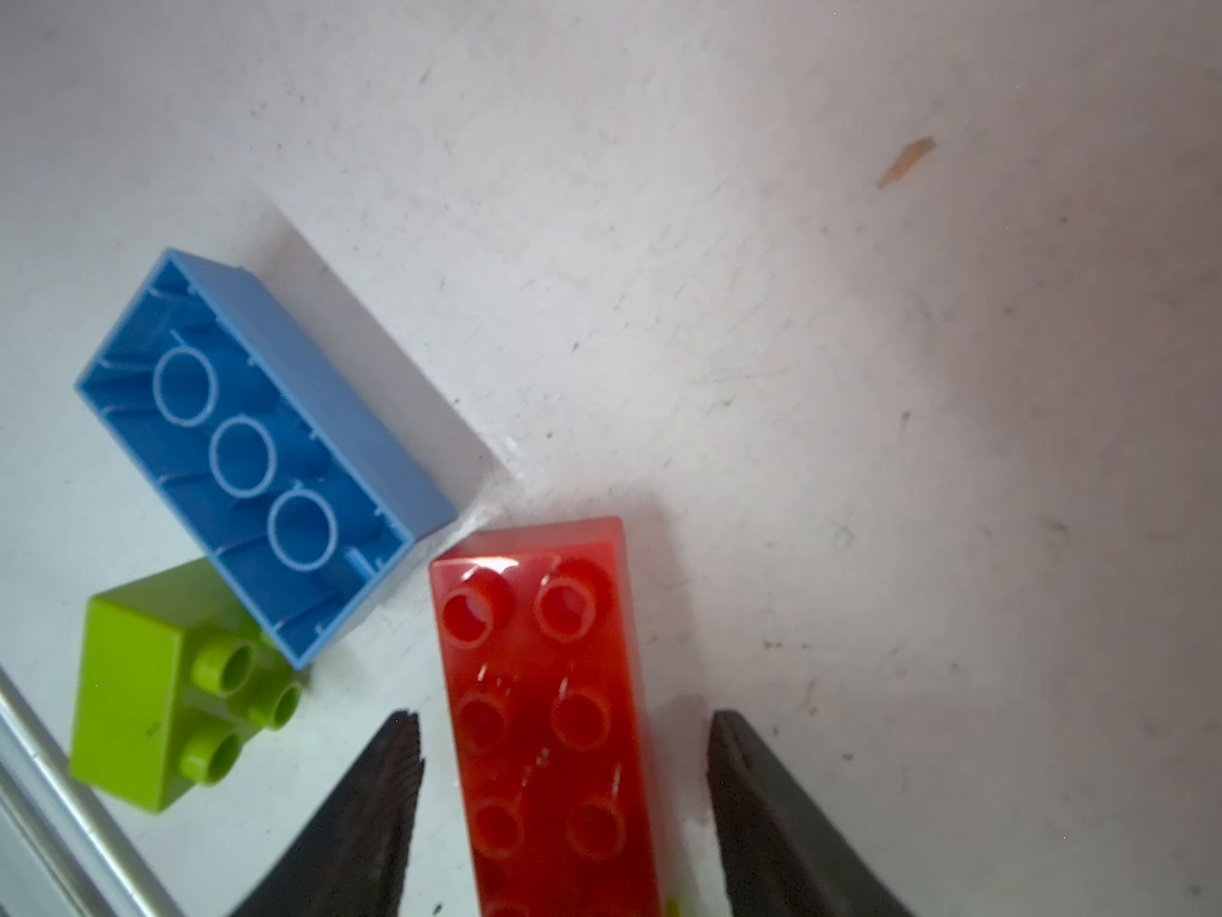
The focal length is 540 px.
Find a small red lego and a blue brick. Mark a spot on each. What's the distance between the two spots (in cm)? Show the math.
Small red lego: at (530, 589), depth ≈ 8.6 cm
Blue brick: at (291, 483), depth ≈ 9.6 cm
Gap across the image ≈ 4.6 cm
Depth gap = 9.6 - 8.6 = 1.0 cm
Distance = √(gap across the image² + depth gap²) = √(4.6² + 1.0²) = 4.7 cm
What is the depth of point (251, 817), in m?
0.123
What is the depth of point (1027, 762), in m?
0.090
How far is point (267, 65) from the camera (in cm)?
11.0
